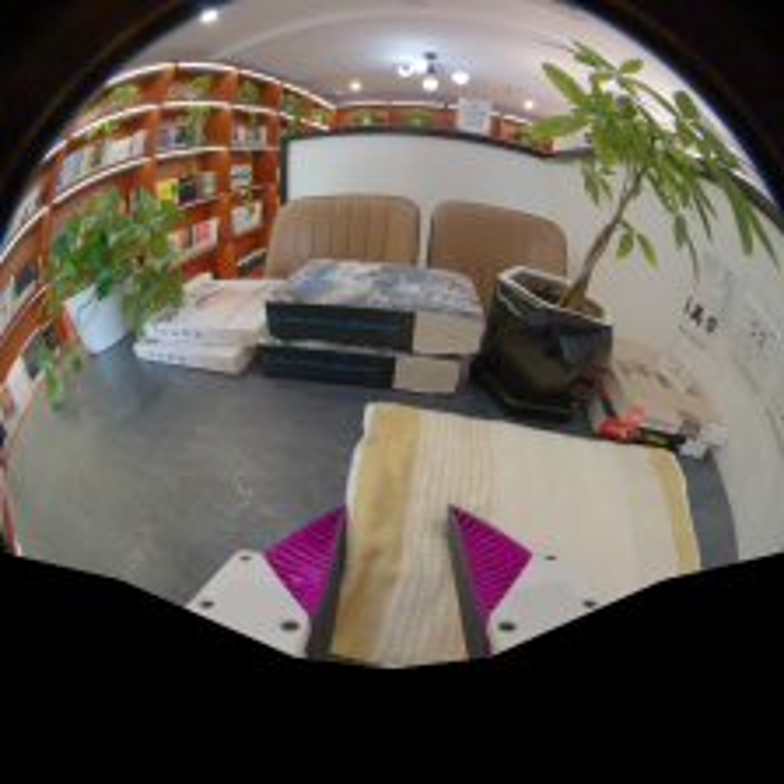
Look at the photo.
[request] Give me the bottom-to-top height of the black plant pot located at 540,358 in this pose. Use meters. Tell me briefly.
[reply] It stands 0.114 metres high.
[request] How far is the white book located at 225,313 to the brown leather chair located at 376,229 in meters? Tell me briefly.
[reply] That's roughly 0.508 metres.
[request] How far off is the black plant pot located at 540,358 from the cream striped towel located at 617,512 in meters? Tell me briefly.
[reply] 0.149 metres or so.
